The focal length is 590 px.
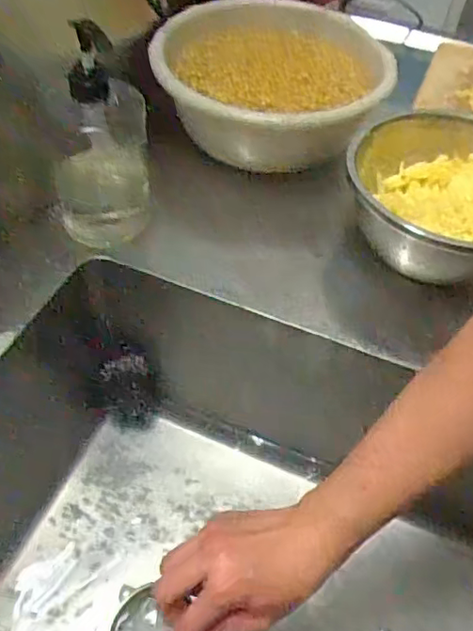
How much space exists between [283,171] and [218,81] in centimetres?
13.4

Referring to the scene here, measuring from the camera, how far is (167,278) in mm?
577

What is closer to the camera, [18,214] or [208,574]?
[208,574]

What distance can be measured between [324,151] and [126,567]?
495 mm

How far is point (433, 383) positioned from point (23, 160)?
1.382 feet

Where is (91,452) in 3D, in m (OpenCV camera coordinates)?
(-0.175, 0.166, 0.721)

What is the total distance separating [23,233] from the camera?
58.3 centimetres

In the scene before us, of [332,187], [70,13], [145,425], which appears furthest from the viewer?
[70,13]

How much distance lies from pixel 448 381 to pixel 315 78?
440mm

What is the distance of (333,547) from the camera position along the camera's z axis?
41.4 centimetres

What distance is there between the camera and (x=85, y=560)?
64.4 centimetres

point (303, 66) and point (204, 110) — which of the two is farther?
point (303, 66)

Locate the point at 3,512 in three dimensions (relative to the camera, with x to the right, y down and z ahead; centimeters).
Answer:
(-26.3, 22.2, 67.4)

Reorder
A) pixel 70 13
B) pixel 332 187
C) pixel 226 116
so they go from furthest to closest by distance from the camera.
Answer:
pixel 70 13 → pixel 332 187 → pixel 226 116

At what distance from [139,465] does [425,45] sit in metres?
0.759

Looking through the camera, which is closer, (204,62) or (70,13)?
(204,62)

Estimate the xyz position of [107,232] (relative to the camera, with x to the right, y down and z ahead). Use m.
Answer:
(-0.130, -0.083, 0.593)

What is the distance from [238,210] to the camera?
652 millimetres

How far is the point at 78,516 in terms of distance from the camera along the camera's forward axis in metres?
0.677

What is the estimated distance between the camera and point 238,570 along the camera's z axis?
408 millimetres

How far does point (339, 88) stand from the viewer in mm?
681

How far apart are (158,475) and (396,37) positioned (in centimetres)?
73.9

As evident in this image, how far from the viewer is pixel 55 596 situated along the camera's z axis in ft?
2.031
